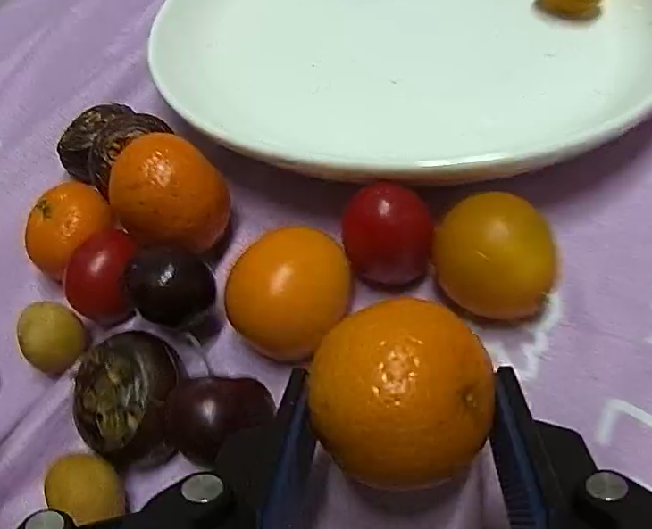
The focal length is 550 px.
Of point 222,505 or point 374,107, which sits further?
point 374,107

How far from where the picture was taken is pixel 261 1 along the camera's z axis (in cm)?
28.2

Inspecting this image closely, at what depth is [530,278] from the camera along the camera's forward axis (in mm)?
141

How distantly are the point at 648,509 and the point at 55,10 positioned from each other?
0.47 metres

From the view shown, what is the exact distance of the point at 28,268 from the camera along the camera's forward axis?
0.684 ft

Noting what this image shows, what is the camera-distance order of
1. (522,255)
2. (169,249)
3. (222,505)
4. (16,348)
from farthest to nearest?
(16,348) → (169,249) → (522,255) → (222,505)

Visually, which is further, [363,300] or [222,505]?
[363,300]

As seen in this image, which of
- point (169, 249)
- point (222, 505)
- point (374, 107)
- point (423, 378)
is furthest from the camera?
point (374, 107)

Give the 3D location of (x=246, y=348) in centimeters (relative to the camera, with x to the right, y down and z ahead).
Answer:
(-2.6, 2.6, 17.2)

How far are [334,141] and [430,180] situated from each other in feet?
0.19

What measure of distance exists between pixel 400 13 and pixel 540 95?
3.65 inches

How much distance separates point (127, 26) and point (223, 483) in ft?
1.06

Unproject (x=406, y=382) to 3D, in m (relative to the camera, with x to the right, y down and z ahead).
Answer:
(0.014, 0.022, 0.099)

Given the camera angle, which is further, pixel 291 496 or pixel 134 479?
pixel 134 479

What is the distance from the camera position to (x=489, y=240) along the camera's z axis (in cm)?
14.5

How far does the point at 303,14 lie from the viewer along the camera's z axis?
27.1cm

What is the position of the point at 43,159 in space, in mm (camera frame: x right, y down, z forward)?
(-142, -50, 244)

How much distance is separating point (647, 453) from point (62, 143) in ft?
0.84

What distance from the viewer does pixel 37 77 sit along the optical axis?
0.30 metres

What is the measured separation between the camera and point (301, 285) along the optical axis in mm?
151

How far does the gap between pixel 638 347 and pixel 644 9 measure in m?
0.17

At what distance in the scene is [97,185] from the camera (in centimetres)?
20.6

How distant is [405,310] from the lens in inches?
4.32
